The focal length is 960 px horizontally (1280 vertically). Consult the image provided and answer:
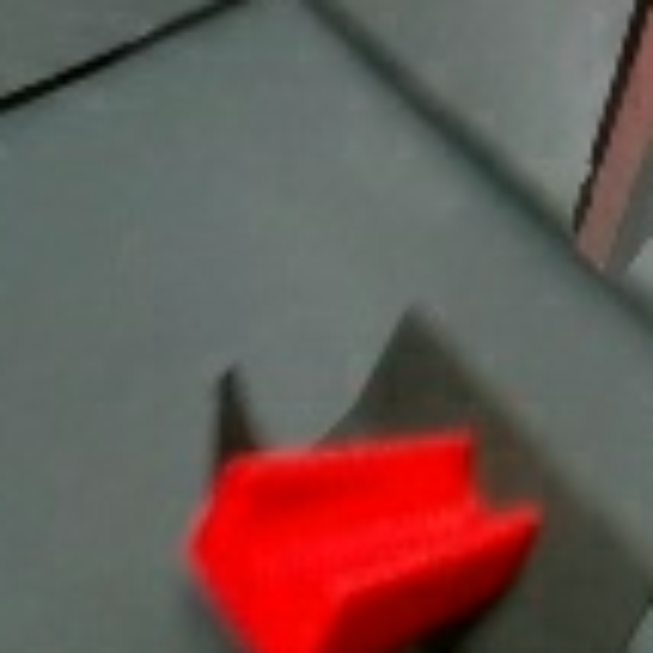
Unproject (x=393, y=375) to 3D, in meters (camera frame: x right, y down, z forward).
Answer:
(0.027, 0.014, 0.382)

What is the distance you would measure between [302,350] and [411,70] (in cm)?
16.5

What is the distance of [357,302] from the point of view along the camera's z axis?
431 mm

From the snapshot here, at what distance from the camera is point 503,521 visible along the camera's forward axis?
33.0cm

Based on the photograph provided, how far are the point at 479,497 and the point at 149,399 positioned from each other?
0.131 meters

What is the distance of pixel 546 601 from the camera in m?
0.349

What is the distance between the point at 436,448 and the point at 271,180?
0.552 ft

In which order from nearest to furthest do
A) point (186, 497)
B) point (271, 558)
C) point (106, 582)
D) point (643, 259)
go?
point (271, 558) < point (106, 582) < point (186, 497) < point (643, 259)

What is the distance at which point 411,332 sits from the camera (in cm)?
38.0

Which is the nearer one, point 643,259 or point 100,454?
point 100,454

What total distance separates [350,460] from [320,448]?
3.94 inches

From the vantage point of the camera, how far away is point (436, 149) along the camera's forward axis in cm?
50.0

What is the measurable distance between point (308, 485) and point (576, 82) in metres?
0.281

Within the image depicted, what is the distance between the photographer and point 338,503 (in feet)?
0.916

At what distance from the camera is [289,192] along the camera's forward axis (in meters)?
0.464

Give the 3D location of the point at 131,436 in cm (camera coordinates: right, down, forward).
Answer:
(-7.5, 3.1, 37.5)

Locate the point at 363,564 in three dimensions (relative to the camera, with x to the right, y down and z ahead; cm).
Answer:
(1.0, 4.8, 26.9)

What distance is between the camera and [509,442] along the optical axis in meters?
0.359

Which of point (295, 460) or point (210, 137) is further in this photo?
point (210, 137)

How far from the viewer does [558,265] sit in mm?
465

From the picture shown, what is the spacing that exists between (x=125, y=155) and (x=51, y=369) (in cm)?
10.5

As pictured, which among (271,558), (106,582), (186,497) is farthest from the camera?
(186,497)
